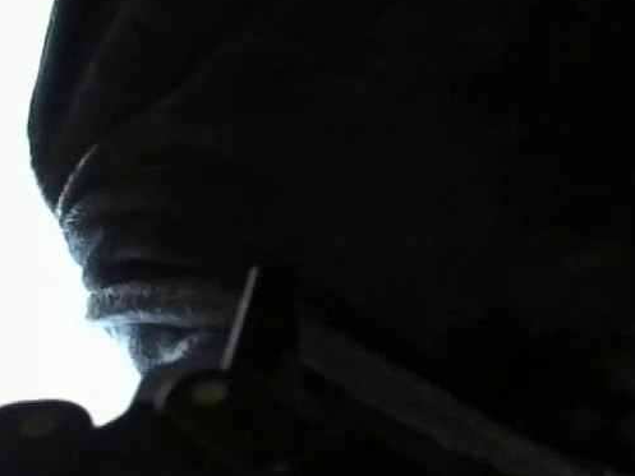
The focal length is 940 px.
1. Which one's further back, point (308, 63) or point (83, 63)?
Point (83, 63)
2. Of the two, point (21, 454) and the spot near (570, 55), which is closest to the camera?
Point (21, 454)
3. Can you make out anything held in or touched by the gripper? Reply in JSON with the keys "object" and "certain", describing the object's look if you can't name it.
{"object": "possibly dark, folded fabric-like material", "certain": false}
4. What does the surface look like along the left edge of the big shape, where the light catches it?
Soft, fuzzy folds and creases
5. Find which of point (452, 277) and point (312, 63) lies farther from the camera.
Point (312, 63)
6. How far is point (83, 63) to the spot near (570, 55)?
About 22.2 centimetres
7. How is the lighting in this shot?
Very dark, strongly backlit from the left
